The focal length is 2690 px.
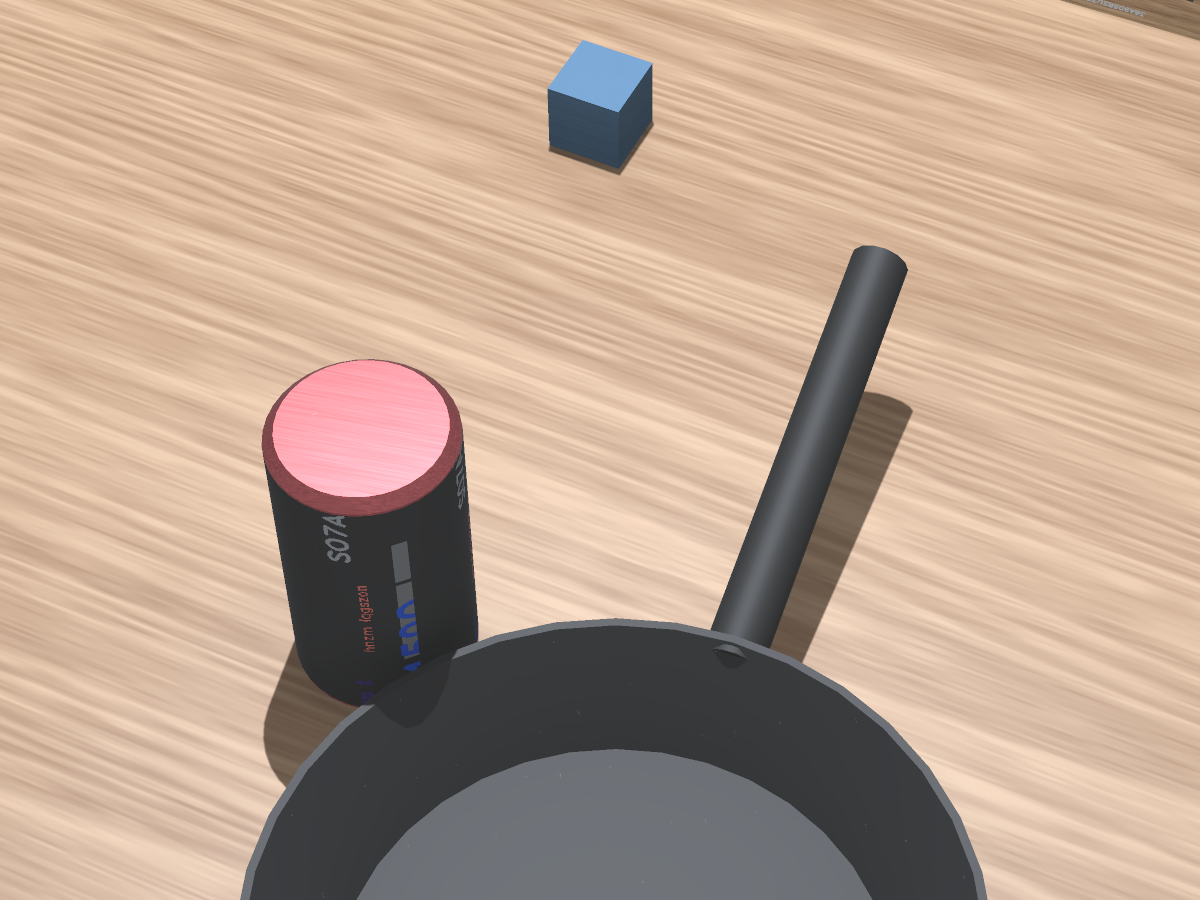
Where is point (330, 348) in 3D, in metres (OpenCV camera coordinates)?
(-0.107, -0.040, 1.063)

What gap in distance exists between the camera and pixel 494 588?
989mm

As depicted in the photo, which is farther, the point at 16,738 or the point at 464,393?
the point at 464,393

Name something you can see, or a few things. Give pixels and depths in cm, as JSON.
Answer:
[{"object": "can", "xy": [371, 523], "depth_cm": 86.6}]

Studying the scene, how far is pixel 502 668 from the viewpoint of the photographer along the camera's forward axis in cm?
92.3

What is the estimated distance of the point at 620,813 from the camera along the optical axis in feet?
3.029

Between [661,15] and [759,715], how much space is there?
1.265ft

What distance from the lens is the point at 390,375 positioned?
893 mm

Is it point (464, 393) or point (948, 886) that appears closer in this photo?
point (948, 886)

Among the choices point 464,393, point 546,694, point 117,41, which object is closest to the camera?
point 546,694

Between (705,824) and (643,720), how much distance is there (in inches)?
1.68

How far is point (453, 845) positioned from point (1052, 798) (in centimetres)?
20.8

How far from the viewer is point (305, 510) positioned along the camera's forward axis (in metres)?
0.868

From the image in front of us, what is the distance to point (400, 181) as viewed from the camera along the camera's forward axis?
3.677 ft

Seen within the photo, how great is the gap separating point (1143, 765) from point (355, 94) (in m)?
0.450

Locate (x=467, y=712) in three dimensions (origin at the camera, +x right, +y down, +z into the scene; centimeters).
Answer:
(-4.6, 9.0, 92.3)

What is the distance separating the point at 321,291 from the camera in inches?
42.61

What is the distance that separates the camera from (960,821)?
873mm
